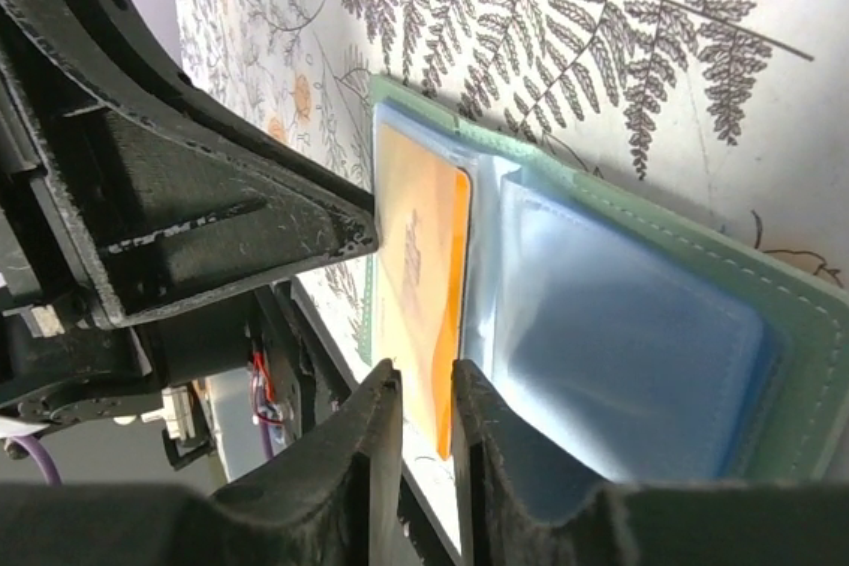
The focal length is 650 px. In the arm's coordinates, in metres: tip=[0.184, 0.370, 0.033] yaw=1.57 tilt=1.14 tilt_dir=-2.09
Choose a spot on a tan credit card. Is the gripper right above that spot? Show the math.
Tan credit card: at (421, 186)
Going straight down, the gripper lands at: (496, 352)
Gap right in the picture ~ -0.036 m
Gap up in the picture ~ 0.034 m
Picture right, in the arm's axes = (cos(yaw), sin(yaw)) = (cos(1.57), sin(1.57)) = (0.001, 1.000)
Picture up, in the arm's axes = (-sin(yaw), cos(yaw)) = (-1.000, 0.001)
Move = gap right * picture right + gap up * picture up = -0.036 * (0.001, 1.000) + 0.034 * (-1.000, 0.001) = (-0.034, -0.036) m
Target = tip + move = (0.184, 0.370) + (-0.034, -0.036) = (0.150, 0.334) m
Length of the move = sqrt((-0.034)**2 + (-0.036)**2) = 0.050 m
Lined up (within 0.02 m)? 0.050 >= 0.02, so no
